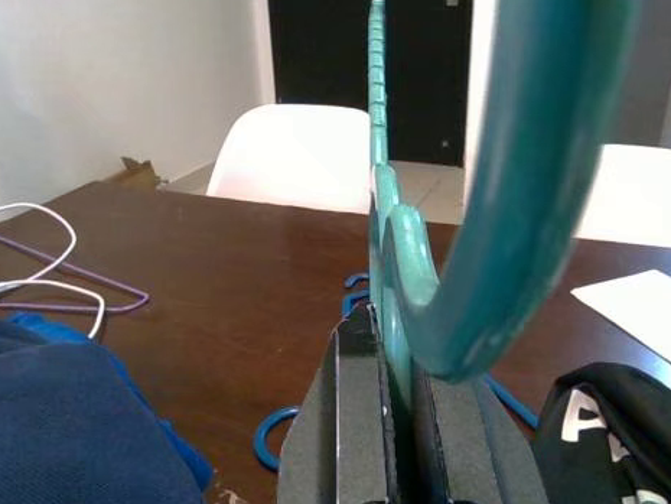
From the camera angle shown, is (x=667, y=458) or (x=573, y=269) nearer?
(x=667, y=458)

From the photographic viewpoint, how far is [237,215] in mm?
770

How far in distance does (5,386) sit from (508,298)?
23.3cm

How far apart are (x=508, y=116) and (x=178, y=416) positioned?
401 millimetres

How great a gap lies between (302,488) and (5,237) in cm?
75.7

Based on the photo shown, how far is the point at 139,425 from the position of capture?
24.4 cm

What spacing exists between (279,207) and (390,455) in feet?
2.42

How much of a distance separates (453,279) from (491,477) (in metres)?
0.03

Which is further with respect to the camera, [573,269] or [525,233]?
[573,269]

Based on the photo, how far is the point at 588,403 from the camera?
13.60 inches

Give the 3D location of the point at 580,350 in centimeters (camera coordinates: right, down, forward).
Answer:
(19.3, 7.7, 45.9)

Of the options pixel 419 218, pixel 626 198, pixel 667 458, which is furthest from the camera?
pixel 626 198

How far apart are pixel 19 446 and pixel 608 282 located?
51.4cm

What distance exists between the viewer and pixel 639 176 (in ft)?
2.42

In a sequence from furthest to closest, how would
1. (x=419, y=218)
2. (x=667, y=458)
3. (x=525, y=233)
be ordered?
(x=667, y=458), (x=419, y=218), (x=525, y=233)

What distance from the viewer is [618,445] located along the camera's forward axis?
31.8cm

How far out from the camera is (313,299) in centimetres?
55.2

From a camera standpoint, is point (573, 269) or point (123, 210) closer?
point (573, 269)

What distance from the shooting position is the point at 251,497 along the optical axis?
13.31 inches

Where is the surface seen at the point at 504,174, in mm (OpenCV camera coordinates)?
(13, -6, 46)

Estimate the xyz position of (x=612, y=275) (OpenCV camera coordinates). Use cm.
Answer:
(27.1, 2.2, 56.8)

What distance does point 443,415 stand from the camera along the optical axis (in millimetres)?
74

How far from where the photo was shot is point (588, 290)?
1.774ft
